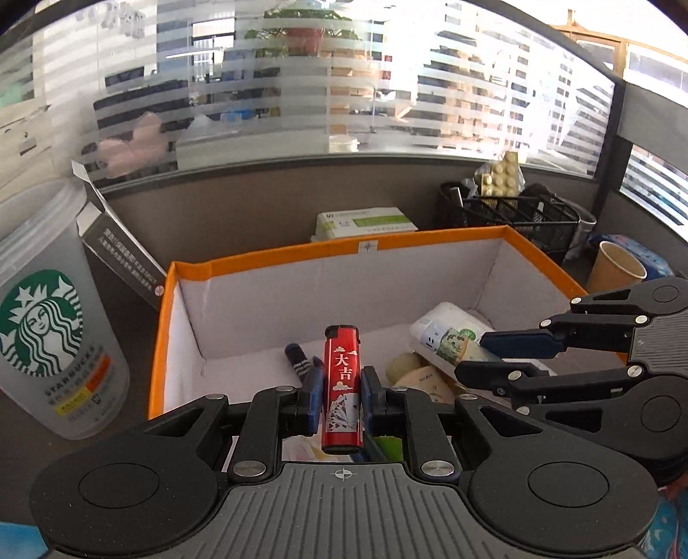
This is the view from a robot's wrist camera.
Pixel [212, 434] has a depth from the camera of 7.4 cm.
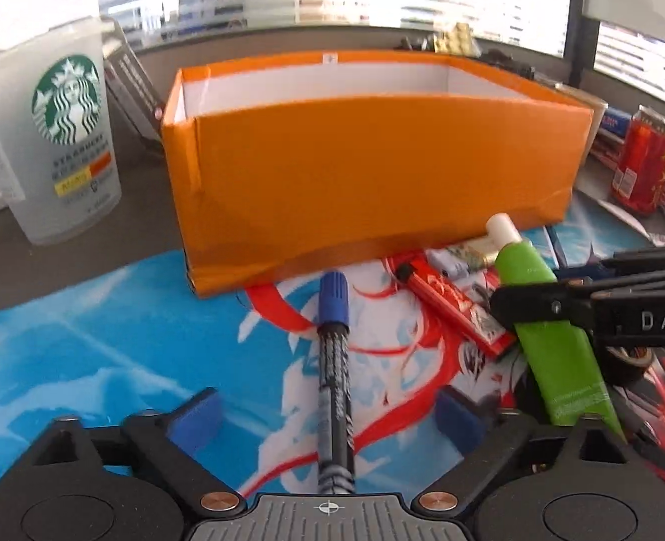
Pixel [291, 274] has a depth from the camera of 21.3 cm.
